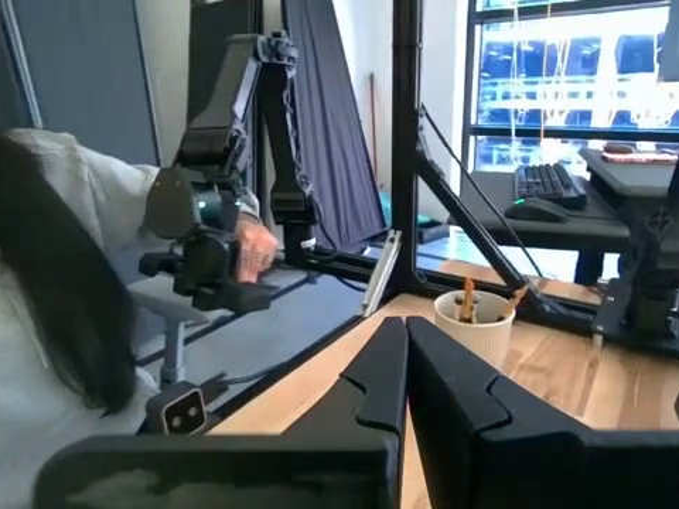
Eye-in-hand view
> how far is the surface at x=287, y=235 from the surface at x=657, y=140 in real life
About 314 centimeters.
> For this image, is the camera closer to the surface at x=16, y=33 or not, when compared with the surface at x=625, y=43?
Yep.
> Give me the range from the camera to the surface at x=638, y=290.
The camera is 56 centimeters from the surface at x=638, y=290.
> For this image, determine the depth of the surface at x=139, y=58.
Around 184 centimeters.
> Tell me the distance from the viewpoint to the surface at x=287, y=235.
90 centimeters or so.
> What's the distance to the surface at x=347, y=116 from the camera position?
317 centimeters.
> how far away is the surface at x=657, y=140 from the camera in this shot
Estimated at 296 centimeters.
